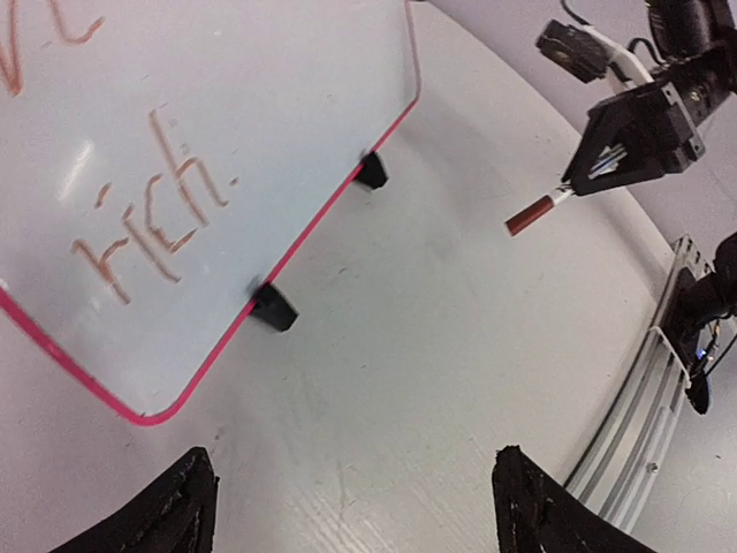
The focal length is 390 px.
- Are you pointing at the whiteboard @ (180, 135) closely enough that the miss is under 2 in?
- No
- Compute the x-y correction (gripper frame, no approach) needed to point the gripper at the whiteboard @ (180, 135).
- 3.3 in to the left, 2.9 in up
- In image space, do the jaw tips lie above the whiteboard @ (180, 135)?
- No
